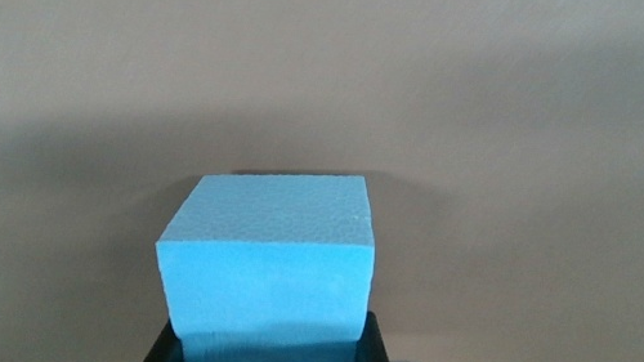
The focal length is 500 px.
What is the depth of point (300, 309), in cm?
12.7
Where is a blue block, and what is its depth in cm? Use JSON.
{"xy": [267, 255], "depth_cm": 12.2}
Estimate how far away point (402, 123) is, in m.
0.197
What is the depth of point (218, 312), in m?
0.129
